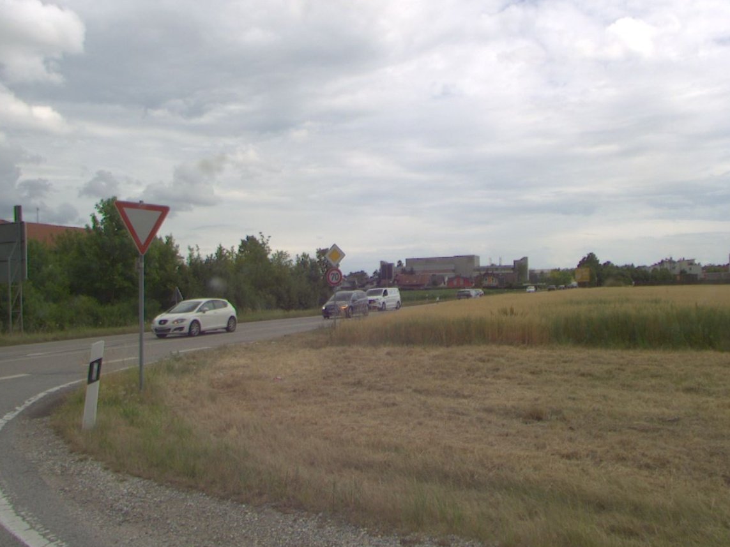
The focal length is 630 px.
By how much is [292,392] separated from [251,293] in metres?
45.3

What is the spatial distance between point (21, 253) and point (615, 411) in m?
25.4

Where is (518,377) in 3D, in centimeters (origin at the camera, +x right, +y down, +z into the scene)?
(271, 176, 1096)

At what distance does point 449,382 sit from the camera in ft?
34.3

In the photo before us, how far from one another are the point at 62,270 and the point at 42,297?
507cm

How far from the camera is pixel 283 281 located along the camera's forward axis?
5947 centimetres

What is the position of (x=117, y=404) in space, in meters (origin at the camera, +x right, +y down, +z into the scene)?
(-3.14, 1.61, 7.92)

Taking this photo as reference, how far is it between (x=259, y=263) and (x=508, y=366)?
47630 mm

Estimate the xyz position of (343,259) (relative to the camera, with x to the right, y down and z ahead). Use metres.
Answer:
(-0.77, -0.46, 22.19)

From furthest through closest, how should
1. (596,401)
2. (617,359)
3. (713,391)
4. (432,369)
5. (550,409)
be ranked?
1. (617,359)
2. (432,369)
3. (713,391)
4. (596,401)
5. (550,409)

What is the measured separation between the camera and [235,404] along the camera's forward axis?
8670mm

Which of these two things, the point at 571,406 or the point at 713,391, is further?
the point at 713,391

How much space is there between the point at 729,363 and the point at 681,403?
4.28 meters

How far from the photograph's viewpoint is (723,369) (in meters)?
11.8

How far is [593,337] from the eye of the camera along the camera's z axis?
16.1 metres

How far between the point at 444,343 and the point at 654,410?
8.76 m

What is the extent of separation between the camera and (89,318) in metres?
37.8

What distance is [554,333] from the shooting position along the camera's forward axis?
16.2 meters

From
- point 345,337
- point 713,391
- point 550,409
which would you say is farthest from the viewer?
point 345,337

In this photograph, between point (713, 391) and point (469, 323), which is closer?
point (713, 391)

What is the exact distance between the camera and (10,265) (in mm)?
25600

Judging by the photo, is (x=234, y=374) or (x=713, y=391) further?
(x=234, y=374)

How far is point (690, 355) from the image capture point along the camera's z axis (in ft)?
44.6
